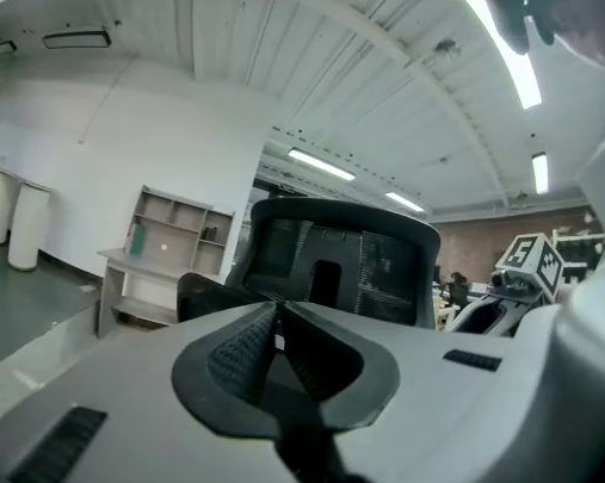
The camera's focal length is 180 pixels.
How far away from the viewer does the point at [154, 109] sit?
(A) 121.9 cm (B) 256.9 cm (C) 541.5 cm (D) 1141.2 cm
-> (A) 121.9 cm
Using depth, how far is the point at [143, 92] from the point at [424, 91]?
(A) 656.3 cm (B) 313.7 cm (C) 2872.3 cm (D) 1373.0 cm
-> (B) 313.7 cm
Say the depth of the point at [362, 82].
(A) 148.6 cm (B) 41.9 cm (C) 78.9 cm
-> (A) 148.6 cm
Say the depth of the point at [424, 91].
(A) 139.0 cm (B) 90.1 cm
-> (A) 139.0 cm
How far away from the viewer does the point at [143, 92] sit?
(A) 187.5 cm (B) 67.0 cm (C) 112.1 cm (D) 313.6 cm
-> (C) 112.1 cm
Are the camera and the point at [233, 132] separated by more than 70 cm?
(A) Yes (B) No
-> (A) Yes
